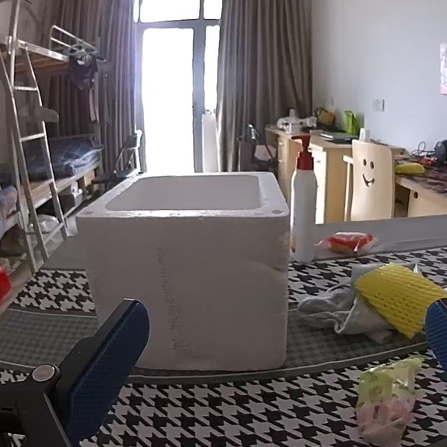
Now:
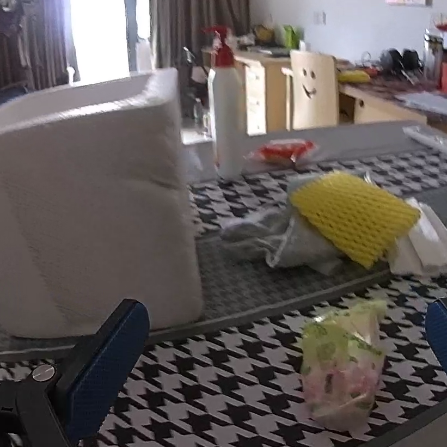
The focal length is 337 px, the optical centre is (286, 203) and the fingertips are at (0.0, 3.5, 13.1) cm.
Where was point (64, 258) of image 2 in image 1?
[192, 311]
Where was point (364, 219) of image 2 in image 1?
[411, 301]
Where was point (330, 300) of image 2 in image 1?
[381, 360]
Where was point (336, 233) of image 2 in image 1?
[388, 311]
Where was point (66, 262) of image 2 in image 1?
[193, 313]
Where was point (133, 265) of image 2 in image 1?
[244, 322]
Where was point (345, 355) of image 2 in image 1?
[389, 393]
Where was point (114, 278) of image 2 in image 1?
[227, 329]
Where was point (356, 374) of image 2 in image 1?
[396, 405]
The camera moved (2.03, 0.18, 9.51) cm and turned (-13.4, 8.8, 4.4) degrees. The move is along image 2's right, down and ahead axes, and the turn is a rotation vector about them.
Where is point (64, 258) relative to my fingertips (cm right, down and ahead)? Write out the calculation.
In image 1: (192, 311)
Lens distortion: too large to triangulate
Depth ≈ 17.4 cm
Right of the camera ≈ -13.8 cm
Down from the camera ≈ 3.4 cm
From the fingertips = (right, down, depth) − fingertips = (-13.8, 3.4, 17.4) − (0.0, 3.5, 13.1) = (-13.8, -0.1, 4.3) cm
Between the fingers? no
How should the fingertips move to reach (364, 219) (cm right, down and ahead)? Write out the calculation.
In image 1: (411, 301)
Lens distortion: too large to triangulate
Depth ≈ 28.2 cm
Right of the camera = (x − centre x) × depth ÷ focal length = (364 − 286) × 28.2 ÷ 337 = 6.5 cm
Down from the camera = (y − centre y) × depth ÷ focal length = (219 − 203) × 28.2 ÷ 337 = 1.3 cm
From the fingertips = (right, down, depth) − fingertips = (6.5, 1.3, 28.2) − (0.0, 3.5, 13.1) = (6.5, -2.2, 15.1) cm
Between the fingers? no
